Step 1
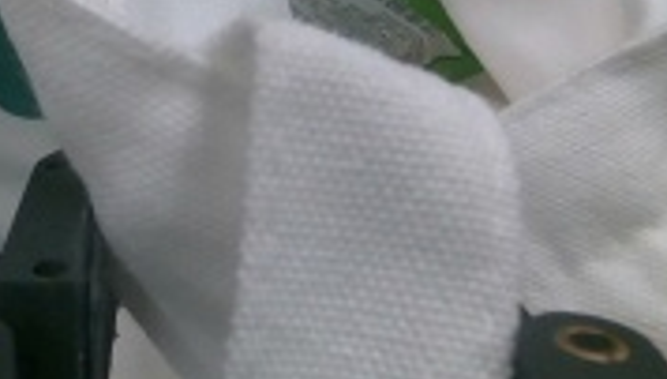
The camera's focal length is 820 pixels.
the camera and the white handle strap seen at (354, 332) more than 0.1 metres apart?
No
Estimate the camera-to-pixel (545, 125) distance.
Around 0.099 metres.
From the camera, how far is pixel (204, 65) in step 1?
0.077 metres or so.
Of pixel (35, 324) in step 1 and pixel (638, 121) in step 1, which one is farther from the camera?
Pixel (638, 121) in step 1 is further.
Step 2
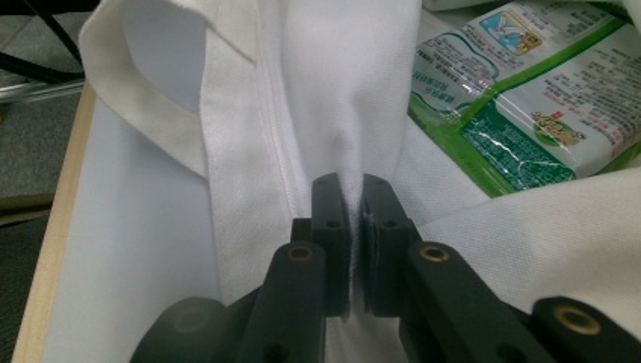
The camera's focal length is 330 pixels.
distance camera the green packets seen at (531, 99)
I'd say 0.137 metres.
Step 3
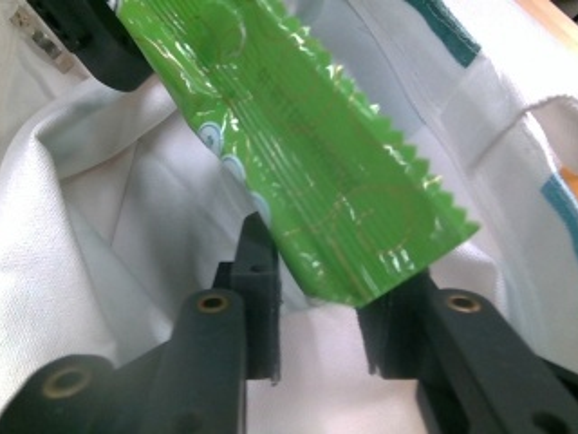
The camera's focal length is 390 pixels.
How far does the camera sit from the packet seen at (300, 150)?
Depth: 0.079 metres.
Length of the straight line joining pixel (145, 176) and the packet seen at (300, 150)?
Just about 0.164 metres.
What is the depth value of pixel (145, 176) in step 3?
That's 0.220 metres.
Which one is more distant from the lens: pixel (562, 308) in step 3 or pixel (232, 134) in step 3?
That's pixel (562, 308) in step 3.
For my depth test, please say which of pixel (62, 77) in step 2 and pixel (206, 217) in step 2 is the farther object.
Pixel (62, 77) in step 2, it's more distant.
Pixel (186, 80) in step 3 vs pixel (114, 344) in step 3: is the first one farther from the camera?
No
